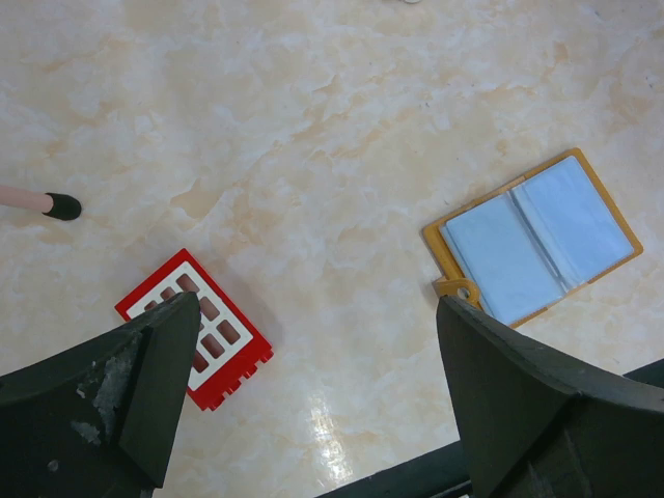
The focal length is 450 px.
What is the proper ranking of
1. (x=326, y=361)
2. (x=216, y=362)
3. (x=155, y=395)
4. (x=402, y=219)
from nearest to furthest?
1. (x=155, y=395)
2. (x=216, y=362)
3. (x=326, y=361)
4. (x=402, y=219)

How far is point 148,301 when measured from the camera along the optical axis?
0.306 metres

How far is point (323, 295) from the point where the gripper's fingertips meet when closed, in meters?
0.204

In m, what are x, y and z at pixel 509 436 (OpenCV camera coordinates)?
(0.037, 0.039, 0.093)

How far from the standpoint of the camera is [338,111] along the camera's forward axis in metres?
0.381

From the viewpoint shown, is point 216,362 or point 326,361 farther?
point 326,361

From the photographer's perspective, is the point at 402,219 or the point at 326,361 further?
the point at 402,219

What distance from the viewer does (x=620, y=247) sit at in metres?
0.373

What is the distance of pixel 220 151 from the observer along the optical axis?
36.5 centimetres

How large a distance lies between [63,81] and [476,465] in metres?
0.409

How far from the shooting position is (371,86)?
0.388m

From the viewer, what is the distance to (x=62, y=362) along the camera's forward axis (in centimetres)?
8.6

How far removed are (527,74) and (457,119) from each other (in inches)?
3.23

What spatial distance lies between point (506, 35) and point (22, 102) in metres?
0.423

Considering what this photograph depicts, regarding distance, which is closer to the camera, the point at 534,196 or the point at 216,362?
the point at 216,362

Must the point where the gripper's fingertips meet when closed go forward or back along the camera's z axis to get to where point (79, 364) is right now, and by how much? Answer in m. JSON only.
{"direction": "back", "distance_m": 0.065}

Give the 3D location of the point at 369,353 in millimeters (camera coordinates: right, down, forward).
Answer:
(29, 81, 349)

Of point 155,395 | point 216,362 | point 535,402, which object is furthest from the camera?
point 216,362

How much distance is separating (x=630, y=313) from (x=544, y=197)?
0.119 m

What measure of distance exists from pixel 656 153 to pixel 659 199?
43 millimetres

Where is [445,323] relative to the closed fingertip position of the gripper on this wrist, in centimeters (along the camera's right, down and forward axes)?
(4.1, 0.4, -0.9)

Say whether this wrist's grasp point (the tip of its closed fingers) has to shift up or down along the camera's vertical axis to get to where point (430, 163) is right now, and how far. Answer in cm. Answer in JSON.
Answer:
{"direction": "up", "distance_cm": 9.1}

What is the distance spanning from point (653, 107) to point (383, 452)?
15.12 inches

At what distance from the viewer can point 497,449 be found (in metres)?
0.100

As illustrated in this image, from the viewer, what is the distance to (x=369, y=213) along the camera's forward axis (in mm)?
368

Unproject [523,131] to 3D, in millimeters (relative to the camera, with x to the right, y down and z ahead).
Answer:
(166, -102, 395)

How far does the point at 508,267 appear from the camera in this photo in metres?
0.360
